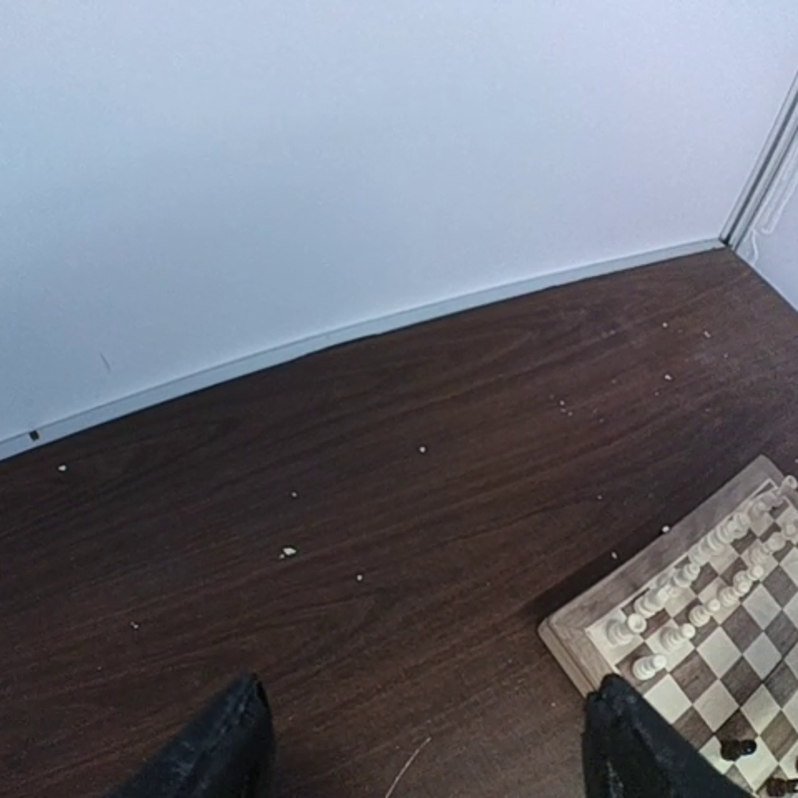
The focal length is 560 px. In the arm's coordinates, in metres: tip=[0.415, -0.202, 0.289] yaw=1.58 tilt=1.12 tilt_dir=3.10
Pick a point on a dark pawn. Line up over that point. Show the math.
Dark pawn: at (732, 748)
Going straight down, the gripper lands at: (383, 778)
Error right in the picture ≈ 0.237 m
Error up in the picture ≈ -0.001 m
Picture right, in the arm's axes = (cos(yaw), sin(yaw)) = (cos(1.58), sin(1.58)) = (-0.009, 1.000)
Picture up, in the arm's axes = (-sin(yaw), cos(yaw)) = (-1.000, -0.009)
Move = error right × picture right + error up × picture up = 0.237 × (-0.009, 1.000) + (-0.001) × (-1.000, -0.009) = (-0.001, 0.237) m
New position = tip + move = (0.415, -0.202) + (-0.001, 0.237) = (0.414, 0.035) m
Distance to move = √((-0.001)² + 0.237²) = 0.237 m
Lined up already (within 0.02 m)? 0.237 ≥ 0.02, so no
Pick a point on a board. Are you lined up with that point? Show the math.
Board: at (743, 680)
Going straight down, the gripper lands at: (383, 778)
Error right in the picture ≈ 0.259 m
Error up in the picture ≈ 0.049 m
Picture right, in the arm's axes = (cos(yaw), sin(yaw)) = (cos(1.58), sin(1.58)) = (-0.009, 1.000)
Picture up, in the arm's axes = (-sin(yaw), cos(yaw)) = (-1.000, -0.009)
Move = error right × picture right + error up × picture up = 0.259 × (-0.009, 1.000) + 0.049 × (-1.000, -0.009) = (-0.051, 0.259) m
New position = tip + move = (0.415, -0.202) + (-0.051, 0.259) = (0.364, 0.057) m
Distance to move = √((-0.051)² + 0.259²) = 0.264 m
Lined up (within 0.02 m)? 0.264 ≥ 0.02, so no
